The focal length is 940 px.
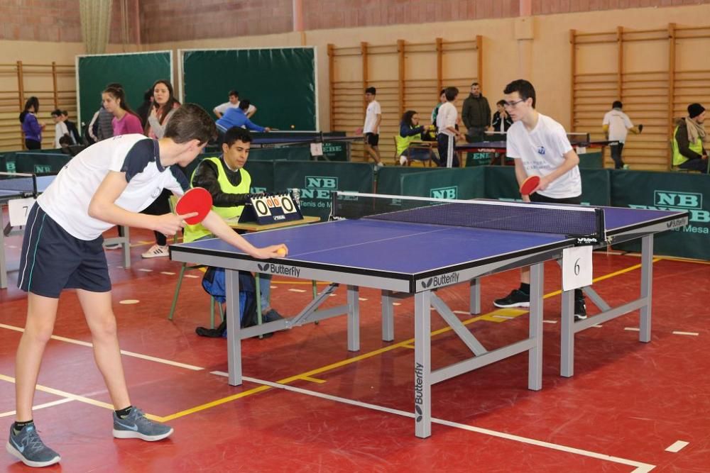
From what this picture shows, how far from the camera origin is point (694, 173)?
8461 millimetres

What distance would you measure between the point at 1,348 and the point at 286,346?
1800 mm

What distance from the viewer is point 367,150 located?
17.8 meters

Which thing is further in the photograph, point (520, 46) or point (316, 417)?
point (520, 46)

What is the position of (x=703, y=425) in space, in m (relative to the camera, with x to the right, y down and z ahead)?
(1.60, 0.87, 4.32)

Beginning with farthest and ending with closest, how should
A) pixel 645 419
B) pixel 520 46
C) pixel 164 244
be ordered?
pixel 520 46
pixel 164 244
pixel 645 419

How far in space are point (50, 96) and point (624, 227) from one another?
638 inches

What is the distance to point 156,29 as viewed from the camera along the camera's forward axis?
2089 cm

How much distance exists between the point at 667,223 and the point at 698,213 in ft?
10.4

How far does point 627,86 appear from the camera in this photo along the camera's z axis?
1498 centimetres

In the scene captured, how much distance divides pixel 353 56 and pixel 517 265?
560 inches

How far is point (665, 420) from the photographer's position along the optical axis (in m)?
4.41

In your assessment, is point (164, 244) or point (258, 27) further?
point (258, 27)

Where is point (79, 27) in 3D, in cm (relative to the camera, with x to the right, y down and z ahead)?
(-571, -434, 1956)

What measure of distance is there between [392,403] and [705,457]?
4.99 ft

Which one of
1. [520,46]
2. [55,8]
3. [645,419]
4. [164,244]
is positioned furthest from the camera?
[55,8]

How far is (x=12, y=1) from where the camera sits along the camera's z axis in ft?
60.1

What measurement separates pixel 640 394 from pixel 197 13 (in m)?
17.1

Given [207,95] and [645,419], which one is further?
[207,95]

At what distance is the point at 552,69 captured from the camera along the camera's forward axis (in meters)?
15.6

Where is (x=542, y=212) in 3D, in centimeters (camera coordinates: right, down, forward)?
(115, -15, 579)

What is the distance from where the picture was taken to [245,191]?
6.32 meters

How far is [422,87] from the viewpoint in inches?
682
